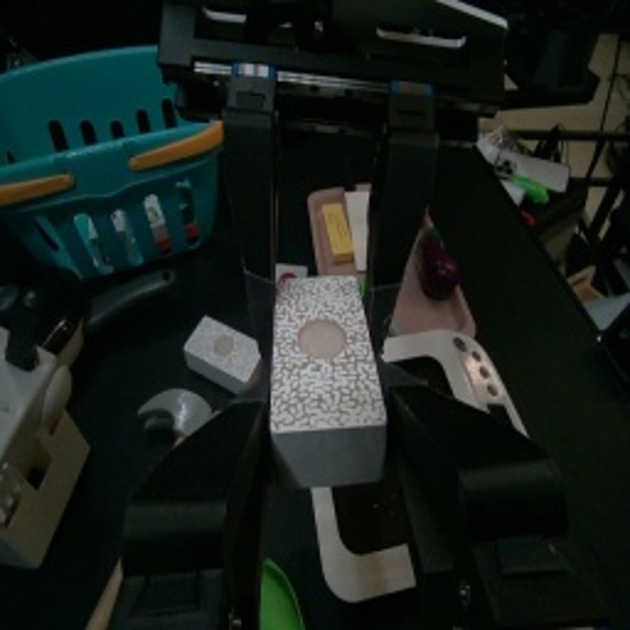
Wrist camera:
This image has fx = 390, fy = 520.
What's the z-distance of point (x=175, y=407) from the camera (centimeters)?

From where the picture was taken, point (x=175, y=407) is about 35 centimeters away.

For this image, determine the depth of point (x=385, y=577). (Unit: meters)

Seen from the camera, point (x=385, y=577) lies at a depth of 0.26 meters.

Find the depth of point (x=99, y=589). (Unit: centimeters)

In camera coordinates, point (x=99, y=589) has a depth of 29 centimeters.

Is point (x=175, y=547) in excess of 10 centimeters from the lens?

No

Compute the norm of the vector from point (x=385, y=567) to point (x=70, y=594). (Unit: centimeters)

The distance separating point (x=385, y=567) and point (x=70, y=594) is roughly 24 centimeters.

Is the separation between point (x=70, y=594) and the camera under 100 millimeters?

No

